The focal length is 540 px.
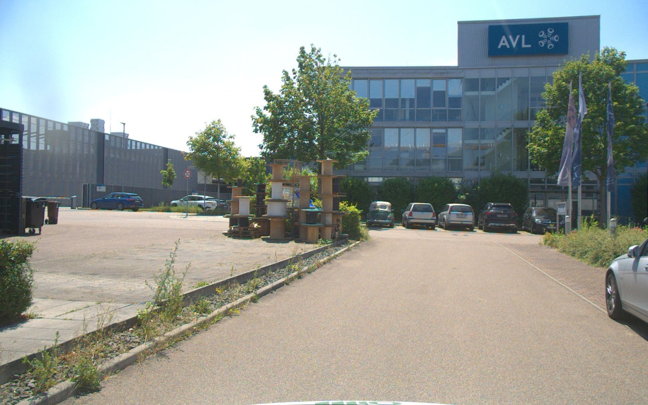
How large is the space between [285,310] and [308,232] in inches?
470

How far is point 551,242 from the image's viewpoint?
2167 centimetres

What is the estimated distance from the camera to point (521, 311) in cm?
805

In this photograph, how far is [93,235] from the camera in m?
19.7

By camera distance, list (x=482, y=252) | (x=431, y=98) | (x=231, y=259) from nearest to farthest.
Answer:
(x=231, y=259)
(x=482, y=252)
(x=431, y=98)

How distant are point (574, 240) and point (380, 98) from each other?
26449 mm

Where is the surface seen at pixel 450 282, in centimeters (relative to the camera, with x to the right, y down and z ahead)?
(240, 159, 1086)

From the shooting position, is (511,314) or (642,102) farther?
(642,102)

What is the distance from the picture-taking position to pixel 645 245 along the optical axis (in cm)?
674

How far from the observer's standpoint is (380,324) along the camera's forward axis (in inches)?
280

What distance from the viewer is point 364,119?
107 feet

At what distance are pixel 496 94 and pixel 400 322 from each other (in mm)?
37171

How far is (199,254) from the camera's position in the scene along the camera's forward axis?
45.4ft

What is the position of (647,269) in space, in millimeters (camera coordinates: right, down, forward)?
(3715, 778, 6372)

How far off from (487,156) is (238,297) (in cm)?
3774

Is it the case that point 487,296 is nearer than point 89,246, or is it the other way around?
point 487,296

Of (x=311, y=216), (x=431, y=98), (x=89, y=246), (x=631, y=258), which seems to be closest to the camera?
(x=631, y=258)

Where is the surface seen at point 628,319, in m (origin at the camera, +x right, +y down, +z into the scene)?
(4.09, 1.56, 7.43)

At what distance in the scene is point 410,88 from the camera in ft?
138

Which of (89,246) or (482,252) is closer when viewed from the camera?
(89,246)

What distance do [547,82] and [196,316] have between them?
39345mm

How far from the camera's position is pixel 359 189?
124 feet

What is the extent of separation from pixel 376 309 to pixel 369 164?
3421 centimetres
